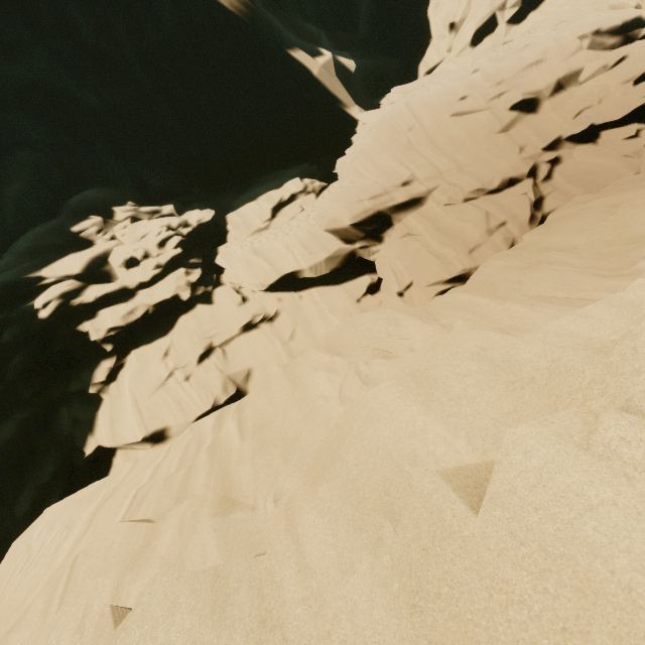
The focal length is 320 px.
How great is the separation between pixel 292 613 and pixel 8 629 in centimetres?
505

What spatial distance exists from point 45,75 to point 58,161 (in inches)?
142

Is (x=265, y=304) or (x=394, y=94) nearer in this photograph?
(x=265, y=304)

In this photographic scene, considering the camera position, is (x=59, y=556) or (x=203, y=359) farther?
(x=203, y=359)

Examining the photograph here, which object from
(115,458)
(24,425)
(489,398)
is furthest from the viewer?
(24,425)

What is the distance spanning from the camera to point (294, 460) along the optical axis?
351 cm

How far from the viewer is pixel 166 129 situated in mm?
15555

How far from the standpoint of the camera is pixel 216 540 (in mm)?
3098

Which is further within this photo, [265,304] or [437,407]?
[265,304]

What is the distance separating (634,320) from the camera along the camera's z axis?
1311mm

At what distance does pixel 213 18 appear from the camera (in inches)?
573

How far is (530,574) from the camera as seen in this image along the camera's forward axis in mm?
845

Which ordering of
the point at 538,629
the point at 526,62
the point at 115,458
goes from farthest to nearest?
1. the point at 526,62
2. the point at 115,458
3. the point at 538,629

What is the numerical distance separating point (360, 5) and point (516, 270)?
25.3m

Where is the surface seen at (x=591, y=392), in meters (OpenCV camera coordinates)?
(1.04, 0.27, 1.25)

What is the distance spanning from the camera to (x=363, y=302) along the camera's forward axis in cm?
1170

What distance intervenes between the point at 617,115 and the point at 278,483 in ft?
53.1

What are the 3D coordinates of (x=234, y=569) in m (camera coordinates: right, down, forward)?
(-0.52, 1.45, 1.89)

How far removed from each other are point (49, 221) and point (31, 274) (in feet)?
11.3

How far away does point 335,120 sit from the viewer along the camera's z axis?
16875 millimetres

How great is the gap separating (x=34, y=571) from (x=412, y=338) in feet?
22.3

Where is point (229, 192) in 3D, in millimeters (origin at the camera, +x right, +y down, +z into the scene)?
(-4729, -6569, 16359)

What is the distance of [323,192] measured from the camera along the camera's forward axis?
15117 millimetres
